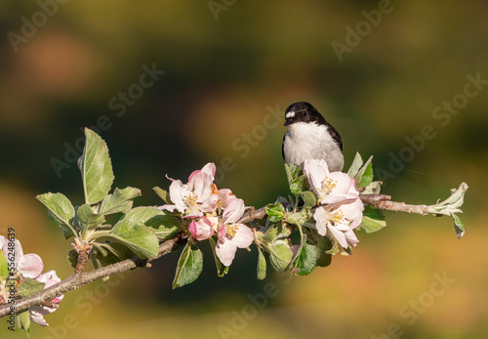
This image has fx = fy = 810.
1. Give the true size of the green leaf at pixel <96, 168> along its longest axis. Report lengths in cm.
I'd guess 5.1cm.
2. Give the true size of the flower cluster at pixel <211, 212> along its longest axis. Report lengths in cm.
I'd guess 7.2cm.
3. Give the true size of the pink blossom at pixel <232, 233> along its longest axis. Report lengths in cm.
I'd guess 4.9cm.
